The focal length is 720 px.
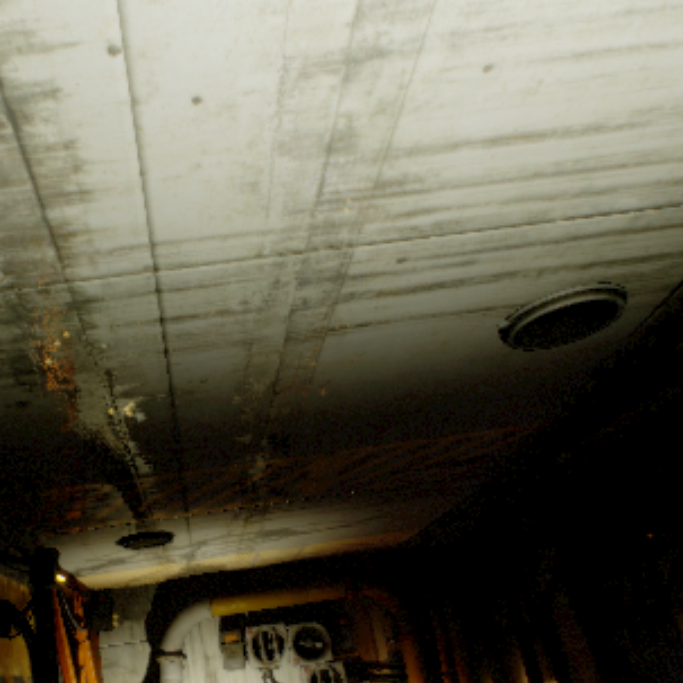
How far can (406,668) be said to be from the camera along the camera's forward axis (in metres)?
14.0

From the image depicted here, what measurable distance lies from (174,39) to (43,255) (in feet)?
4.54

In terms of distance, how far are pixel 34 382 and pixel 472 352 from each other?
3.34m

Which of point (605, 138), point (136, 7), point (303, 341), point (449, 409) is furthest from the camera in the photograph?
point (449, 409)

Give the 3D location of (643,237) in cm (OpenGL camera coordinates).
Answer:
(173, 55, -488)

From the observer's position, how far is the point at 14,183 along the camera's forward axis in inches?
120

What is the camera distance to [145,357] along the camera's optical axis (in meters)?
4.78

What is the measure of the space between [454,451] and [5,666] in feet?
18.4

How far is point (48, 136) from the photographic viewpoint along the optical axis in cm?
288

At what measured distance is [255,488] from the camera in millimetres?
8532

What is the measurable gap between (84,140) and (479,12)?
5.06 ft

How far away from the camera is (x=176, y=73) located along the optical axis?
280cm

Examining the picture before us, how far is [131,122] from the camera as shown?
2.94 m

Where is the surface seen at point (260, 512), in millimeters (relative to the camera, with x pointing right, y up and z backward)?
(-1154, -2430, -9832)

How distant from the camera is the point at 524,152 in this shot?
149 inches

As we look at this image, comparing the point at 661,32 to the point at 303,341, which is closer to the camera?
the point at 661,32

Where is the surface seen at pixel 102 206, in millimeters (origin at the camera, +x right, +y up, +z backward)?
(-1116, 608, -3328)

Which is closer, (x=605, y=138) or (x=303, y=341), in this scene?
(x=605, y=138)

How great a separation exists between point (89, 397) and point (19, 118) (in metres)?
2.79

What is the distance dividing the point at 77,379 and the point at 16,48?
2760 mm

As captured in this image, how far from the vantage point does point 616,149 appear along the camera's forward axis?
3.97m

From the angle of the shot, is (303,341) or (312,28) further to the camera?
(303,341)

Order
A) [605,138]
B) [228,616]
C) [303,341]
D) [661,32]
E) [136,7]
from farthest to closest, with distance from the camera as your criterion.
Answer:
1. [228,616]
2. [303,341]
3. [605,138]
4. [661,32]
5. [136,7]
